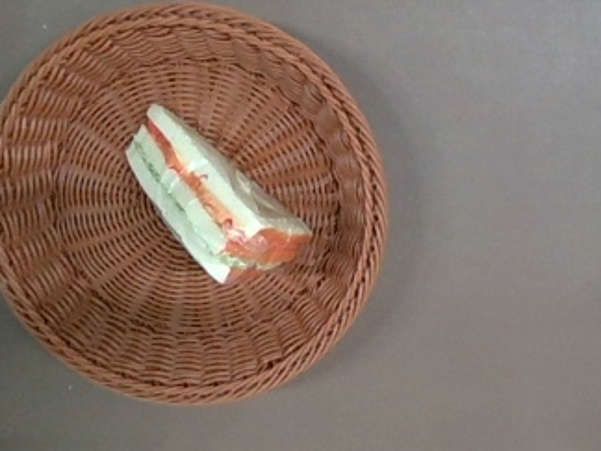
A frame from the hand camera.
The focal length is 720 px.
> Let me know the depth of the sandwich. Report lengths in inches.
19.7 in.
> Compute the real length of the sandwich. Report lengths in inches.
5.8 in.
> How far away does the round reddish-brown wicker basket sit from the point where this was shot, in inches?
21.6 in.
> check: width of the sandwich < 1 in?
No.
